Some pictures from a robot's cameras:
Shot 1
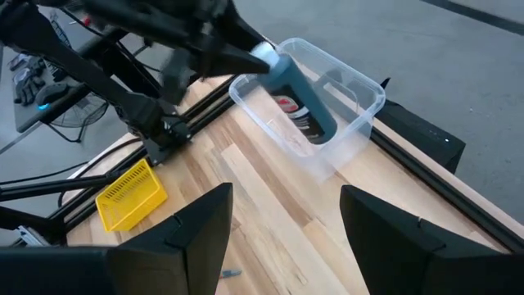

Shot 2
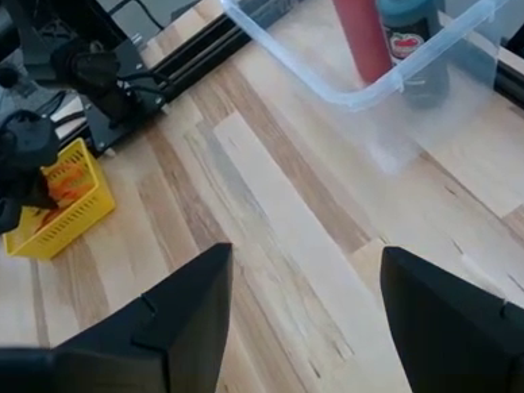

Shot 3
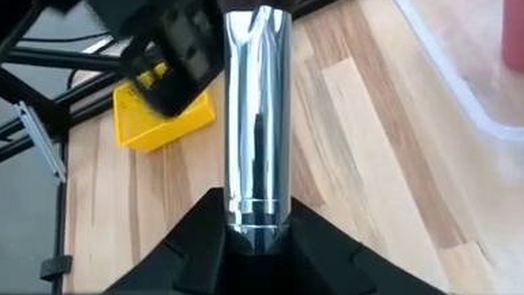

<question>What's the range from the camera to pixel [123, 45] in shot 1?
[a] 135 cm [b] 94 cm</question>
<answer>[b]</answer>
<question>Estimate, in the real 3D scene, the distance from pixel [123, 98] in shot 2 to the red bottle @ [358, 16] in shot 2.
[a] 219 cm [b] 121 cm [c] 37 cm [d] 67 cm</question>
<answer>[c]</answer>
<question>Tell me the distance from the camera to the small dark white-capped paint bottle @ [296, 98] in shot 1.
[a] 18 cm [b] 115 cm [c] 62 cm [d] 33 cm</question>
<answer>[d]</answer>
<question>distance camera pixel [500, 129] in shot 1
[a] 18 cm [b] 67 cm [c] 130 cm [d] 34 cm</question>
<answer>[c]</answer>
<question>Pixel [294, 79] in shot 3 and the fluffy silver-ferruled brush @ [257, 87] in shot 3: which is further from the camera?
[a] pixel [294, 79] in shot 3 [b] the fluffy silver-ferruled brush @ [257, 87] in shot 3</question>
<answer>[a]</answer>
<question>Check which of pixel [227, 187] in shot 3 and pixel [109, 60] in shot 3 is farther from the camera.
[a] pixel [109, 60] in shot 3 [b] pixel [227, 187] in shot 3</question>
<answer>[a]</answer>
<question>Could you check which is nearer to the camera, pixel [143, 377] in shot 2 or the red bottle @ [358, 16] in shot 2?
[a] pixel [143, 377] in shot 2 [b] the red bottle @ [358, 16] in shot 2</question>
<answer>[a]</answer>
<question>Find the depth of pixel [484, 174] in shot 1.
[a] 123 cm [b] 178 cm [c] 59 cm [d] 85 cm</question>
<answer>[a]</answer>
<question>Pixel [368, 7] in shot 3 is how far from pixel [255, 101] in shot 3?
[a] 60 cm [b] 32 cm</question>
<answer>[a]</answer>
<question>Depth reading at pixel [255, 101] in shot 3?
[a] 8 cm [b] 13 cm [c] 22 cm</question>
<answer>[a]</answer>
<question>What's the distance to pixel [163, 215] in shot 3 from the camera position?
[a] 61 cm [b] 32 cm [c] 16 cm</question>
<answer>[a]</answer>
